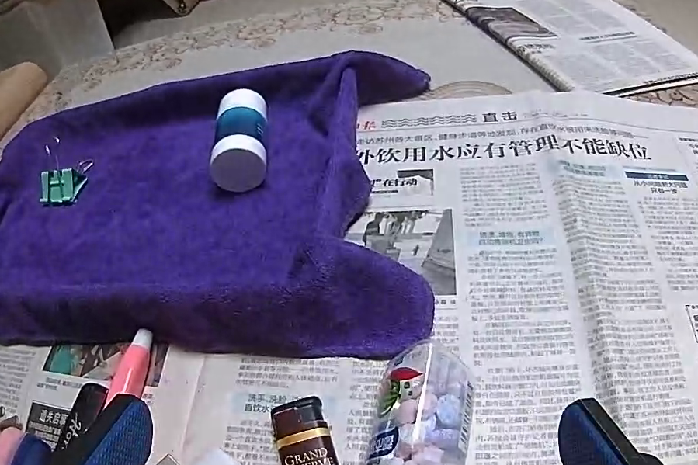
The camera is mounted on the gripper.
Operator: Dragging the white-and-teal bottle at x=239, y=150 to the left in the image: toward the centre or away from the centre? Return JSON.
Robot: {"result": "away from the centre"}
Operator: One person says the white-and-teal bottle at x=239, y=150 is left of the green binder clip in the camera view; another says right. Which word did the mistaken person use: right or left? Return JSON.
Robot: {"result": "left"}
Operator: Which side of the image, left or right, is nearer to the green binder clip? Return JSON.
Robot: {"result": "left"}
